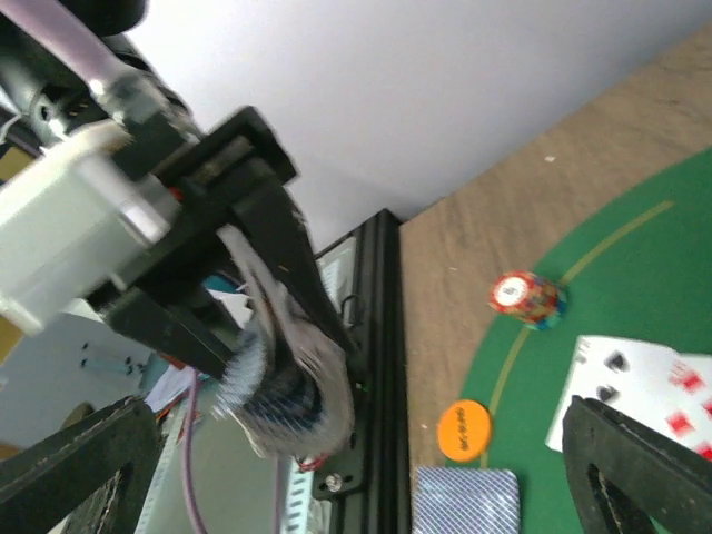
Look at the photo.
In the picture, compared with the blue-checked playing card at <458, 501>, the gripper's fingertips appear higher.
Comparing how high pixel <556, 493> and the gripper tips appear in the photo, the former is lower.
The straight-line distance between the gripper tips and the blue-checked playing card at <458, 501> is 26 centimetres.
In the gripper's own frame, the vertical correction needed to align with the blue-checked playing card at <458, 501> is 21 centimetres down.
